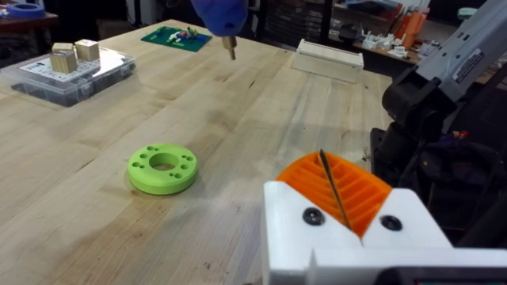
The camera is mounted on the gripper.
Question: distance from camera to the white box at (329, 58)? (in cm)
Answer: 82.5 cm

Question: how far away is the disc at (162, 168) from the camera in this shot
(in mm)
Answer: 405 mm

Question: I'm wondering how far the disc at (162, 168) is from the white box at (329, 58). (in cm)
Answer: 61.2 cm

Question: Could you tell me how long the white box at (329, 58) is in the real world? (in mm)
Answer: 193 mm

